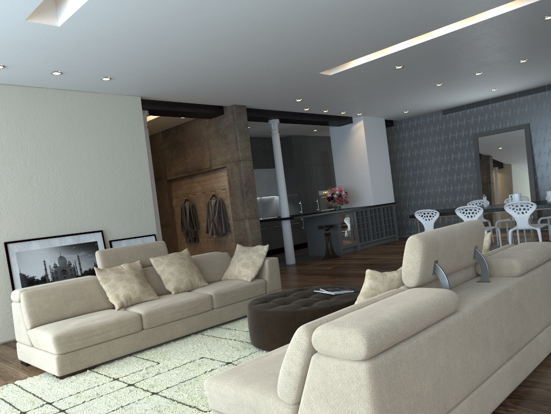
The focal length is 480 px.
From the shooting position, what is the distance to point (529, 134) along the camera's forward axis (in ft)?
33.3

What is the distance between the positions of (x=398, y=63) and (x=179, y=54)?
322 cm

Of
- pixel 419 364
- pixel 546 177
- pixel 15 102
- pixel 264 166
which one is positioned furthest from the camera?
pixel 264 166

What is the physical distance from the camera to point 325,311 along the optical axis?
3.65 metres

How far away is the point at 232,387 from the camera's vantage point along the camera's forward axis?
2.18 meters

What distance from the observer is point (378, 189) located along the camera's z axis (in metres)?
11.1

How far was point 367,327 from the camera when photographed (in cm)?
172

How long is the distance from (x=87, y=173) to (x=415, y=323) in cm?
542

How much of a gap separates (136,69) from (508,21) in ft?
14.5

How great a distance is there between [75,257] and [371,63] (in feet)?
15.5

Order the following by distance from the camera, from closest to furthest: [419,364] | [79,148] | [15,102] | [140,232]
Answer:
1. [419,364]
2. [15,102]
3. [79,148]
4. [140,232]

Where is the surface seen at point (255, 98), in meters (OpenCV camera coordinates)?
(-0.34, -1.80, 7.97)

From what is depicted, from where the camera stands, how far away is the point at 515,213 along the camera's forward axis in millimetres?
6866

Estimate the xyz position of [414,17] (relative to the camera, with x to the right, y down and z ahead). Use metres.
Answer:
(1.49, -2.02, 5.11)

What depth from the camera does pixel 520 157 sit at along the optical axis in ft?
33.7

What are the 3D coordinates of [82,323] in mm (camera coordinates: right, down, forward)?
(-1625, 978, 4008)

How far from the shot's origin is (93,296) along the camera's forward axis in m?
4.53

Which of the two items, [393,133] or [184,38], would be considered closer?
[184,38]

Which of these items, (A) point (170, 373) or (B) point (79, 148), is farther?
(B) point (79, 148)

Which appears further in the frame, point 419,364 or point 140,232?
point 140,232

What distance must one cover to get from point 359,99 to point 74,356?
6.92m

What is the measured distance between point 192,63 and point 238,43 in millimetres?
768

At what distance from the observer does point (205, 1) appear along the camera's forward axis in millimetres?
4130
